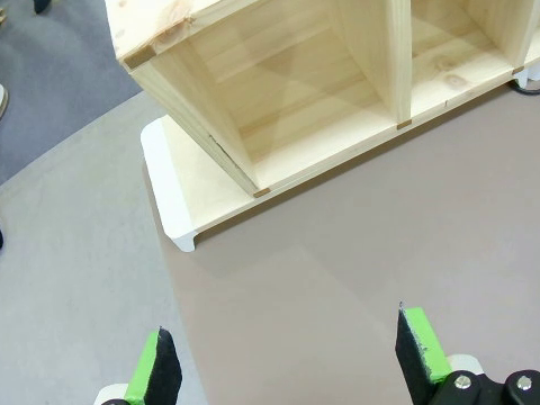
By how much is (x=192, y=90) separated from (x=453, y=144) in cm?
35.0

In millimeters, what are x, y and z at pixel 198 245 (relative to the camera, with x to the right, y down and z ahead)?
(-99, 60, 558)

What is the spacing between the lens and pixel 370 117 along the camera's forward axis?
47.3 centimetres

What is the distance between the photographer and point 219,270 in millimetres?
538

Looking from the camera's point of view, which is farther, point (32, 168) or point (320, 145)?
point (32, 168)

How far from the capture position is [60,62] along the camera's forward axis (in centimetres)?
204.3

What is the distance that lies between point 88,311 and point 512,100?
1554 mm

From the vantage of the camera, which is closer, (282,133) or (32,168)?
(282,133)

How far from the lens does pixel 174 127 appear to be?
1.836ft

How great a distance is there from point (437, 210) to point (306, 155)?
17.9cm

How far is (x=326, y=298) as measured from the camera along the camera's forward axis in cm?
48.9

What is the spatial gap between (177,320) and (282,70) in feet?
3.546

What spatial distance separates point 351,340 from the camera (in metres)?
0.465

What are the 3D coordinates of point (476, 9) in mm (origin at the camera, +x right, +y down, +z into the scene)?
(279, -258, 456)

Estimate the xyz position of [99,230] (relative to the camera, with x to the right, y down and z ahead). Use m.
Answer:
(-0.700, 0.112, 1.574)

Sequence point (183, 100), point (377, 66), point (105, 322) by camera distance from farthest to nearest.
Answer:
1. point (105, 322)
2. point (377, 66)
3. point (183, 100)

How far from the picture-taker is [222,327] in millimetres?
512

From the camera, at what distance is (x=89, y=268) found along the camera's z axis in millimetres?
1530

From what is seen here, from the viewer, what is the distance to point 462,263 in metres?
0.456

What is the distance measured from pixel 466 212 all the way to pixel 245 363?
33.8 cm

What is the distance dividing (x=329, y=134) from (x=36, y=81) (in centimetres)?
223.2

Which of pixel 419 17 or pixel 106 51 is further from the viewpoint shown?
pixel 106 51

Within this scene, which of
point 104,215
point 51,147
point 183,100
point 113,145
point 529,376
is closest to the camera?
point 529,376
